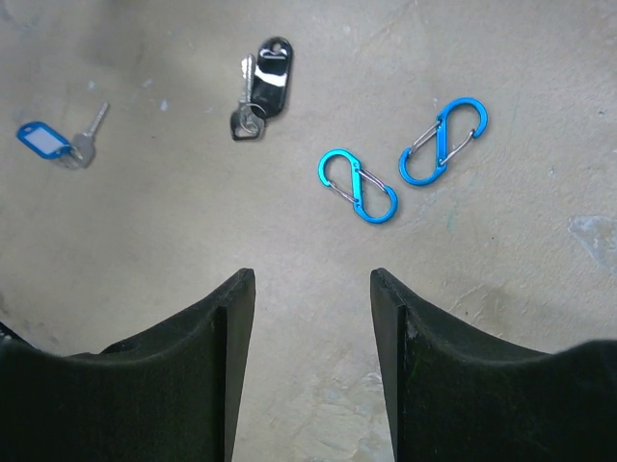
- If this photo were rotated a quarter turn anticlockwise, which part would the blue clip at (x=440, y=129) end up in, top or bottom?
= top
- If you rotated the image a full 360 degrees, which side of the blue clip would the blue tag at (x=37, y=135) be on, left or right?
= left
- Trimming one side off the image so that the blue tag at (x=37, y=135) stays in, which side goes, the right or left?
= right
